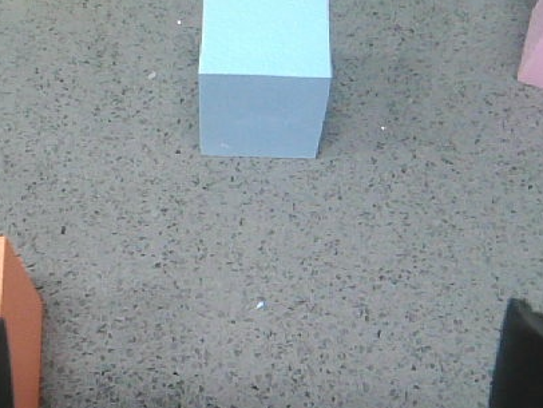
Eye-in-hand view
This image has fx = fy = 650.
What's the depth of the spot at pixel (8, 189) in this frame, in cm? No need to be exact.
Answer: 31 cm
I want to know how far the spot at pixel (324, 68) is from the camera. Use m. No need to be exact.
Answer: 0.29 m
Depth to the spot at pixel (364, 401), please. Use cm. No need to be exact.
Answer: 27 cm
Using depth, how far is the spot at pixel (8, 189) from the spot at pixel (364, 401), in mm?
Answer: 192 mm
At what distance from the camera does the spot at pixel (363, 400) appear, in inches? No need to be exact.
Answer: 11 in
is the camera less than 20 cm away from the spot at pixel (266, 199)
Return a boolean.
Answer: false
